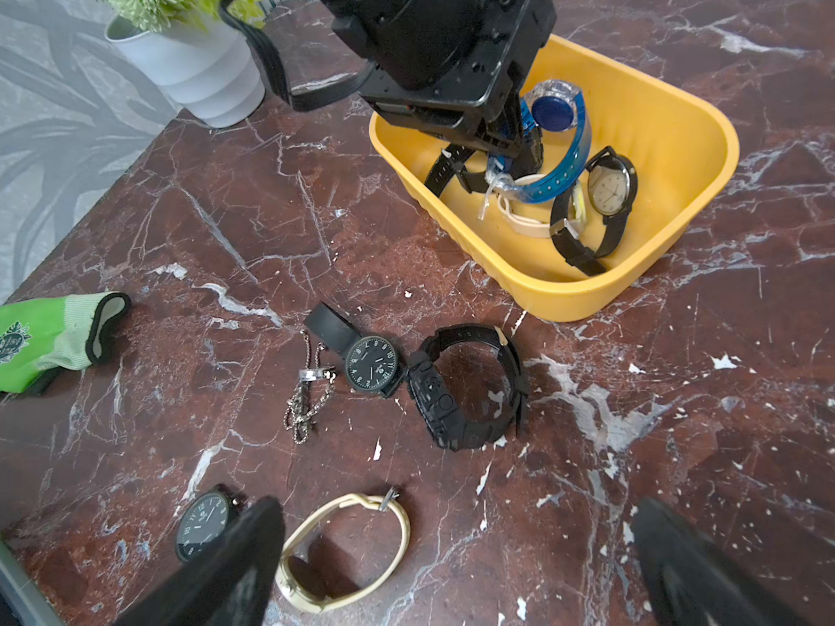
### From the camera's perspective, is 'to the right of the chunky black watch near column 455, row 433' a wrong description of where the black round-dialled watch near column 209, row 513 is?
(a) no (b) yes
(b)

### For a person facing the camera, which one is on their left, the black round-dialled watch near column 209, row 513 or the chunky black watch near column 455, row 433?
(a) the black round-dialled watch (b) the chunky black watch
(b)

